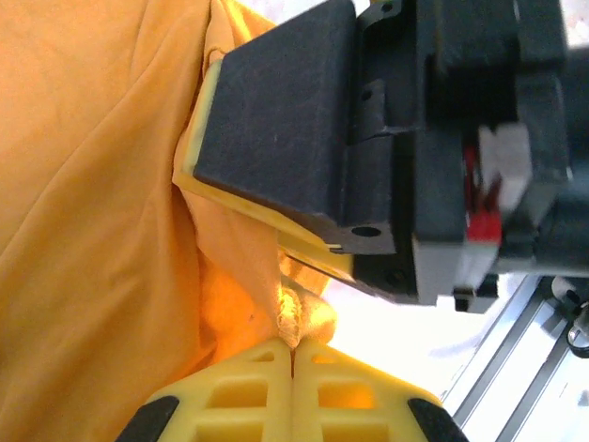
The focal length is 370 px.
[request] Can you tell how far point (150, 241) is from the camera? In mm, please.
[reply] It's roughly 209 mm from the lens.
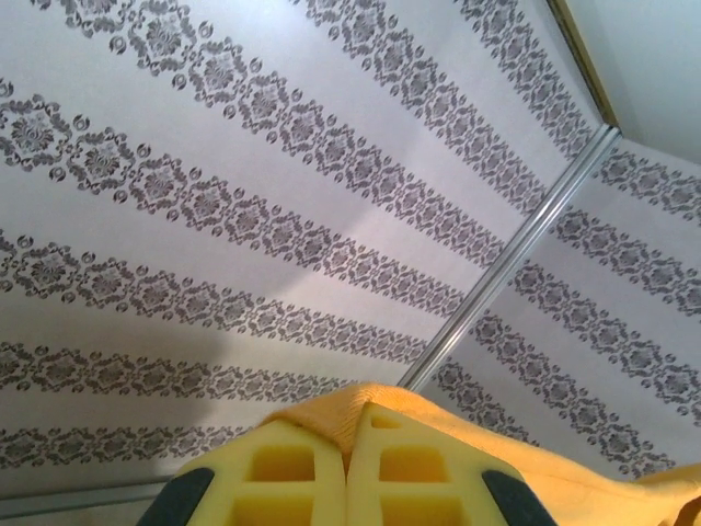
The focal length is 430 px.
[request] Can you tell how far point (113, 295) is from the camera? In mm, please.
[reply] It's roughly 507 mm from the lens.
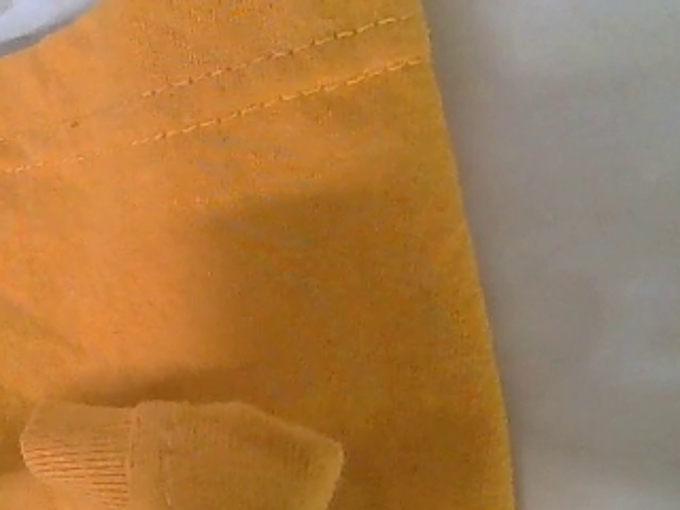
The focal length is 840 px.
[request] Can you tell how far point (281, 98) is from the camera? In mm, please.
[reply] It's roughly 119 mm from the lens.
